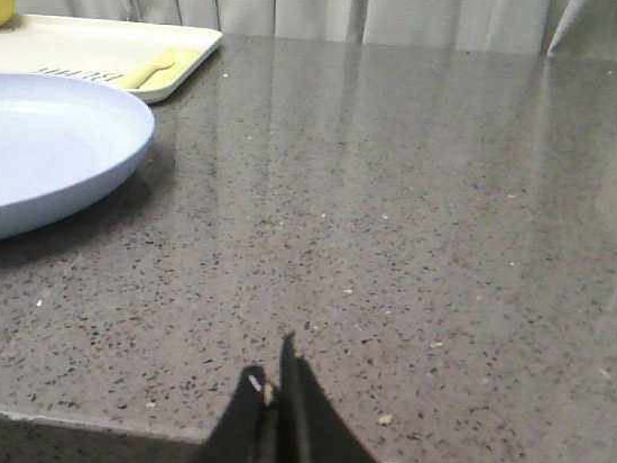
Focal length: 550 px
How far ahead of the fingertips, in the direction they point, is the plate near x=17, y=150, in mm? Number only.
256

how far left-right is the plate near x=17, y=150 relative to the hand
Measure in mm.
164 left

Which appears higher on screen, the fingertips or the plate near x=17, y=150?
the plate near x=17, y=150

